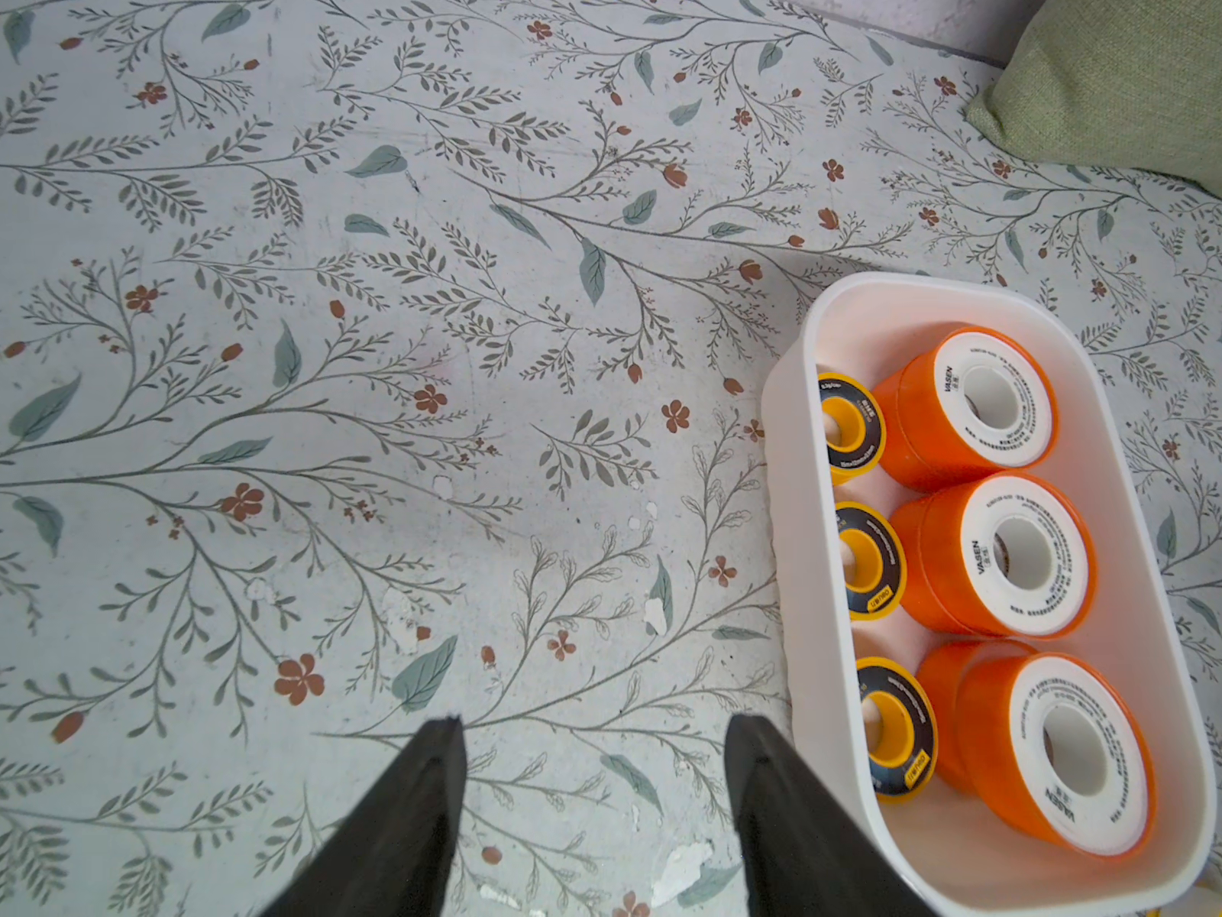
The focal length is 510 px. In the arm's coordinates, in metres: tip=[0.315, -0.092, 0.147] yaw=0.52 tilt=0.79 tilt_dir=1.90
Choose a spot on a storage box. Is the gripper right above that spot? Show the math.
Storage box: pixel (783, 490)
Where the gripper would land: (549, 676)
Gap right in the picture ≈ 0.109 m
Gap up in the picture ≈ 0.078 m
Picture right, in the arm's axes = (cos(yaw), sin(yaw)) = (cos(0.52), sin(0.52)) = (0.868, 0.497)
Picture up, in the arm's axes = (-sin(yaw), cos(yaw)) = (-0.497, 0.868)
Move = gap right × picture right + gap up × picture up = 0.109 × (0.868, 0.497) + 0.078 × (-0.497, 0.868) = (0.056, 0.122) m
New position = tip + move = (0.315, -0.092) + (0.056, 0.122) = (0.371, 0.030) m
Distance to move = √(0.056² + 0.122²) = 0.134 m
Lined up (within 0.02 m)? 0.134 ≥ 0.02, so no
